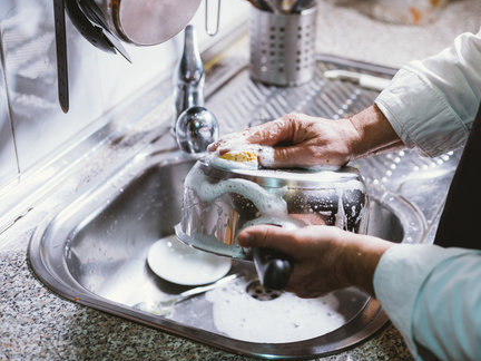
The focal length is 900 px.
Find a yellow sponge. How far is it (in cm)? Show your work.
Location: (241, 156)
Endpoints: (219, 156), (257, 157)
Apparent size = √((257 - 219)² + (157 - 156)²) = 38 px
Actual size ≈ 3.7 cm
Distance = focal length × actual size / apparent size = 900 × 3.7 / 38 = 87.6 cm
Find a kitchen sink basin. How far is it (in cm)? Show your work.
Location: (239, 306)
Endpoints: (36, 273), (447, 186)
Apparent size = √((447 - 36)² + (273 - 186)²) = 420 px
Actual size ≈ 47.8 cm
Distance = focal length × actual size / apparent size = 900 × 47.8 / 420 = 102.4 cm
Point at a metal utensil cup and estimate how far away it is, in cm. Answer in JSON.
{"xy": [282, 41], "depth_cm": 124.1}
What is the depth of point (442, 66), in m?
0.928
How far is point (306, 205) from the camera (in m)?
0.854
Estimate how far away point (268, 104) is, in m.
1.236
